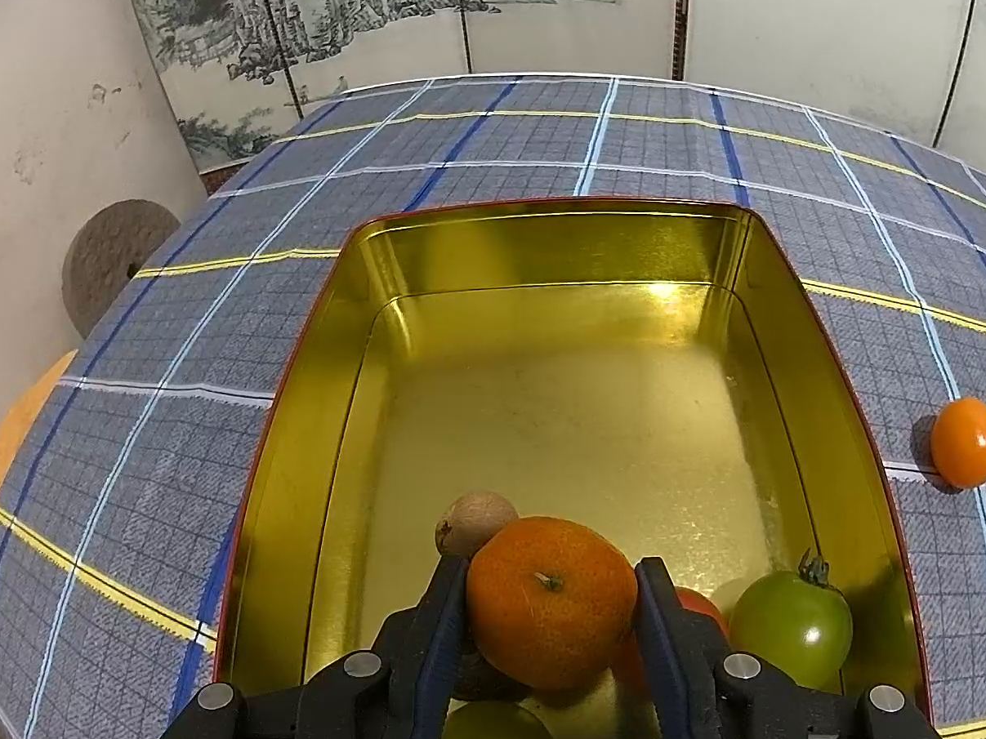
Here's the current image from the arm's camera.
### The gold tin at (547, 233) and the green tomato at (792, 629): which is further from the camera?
The gold tin.

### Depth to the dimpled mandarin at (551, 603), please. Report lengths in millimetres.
99mm.

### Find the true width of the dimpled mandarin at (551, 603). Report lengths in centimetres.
3.9cm.

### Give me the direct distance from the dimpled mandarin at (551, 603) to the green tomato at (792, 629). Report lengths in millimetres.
67mm.

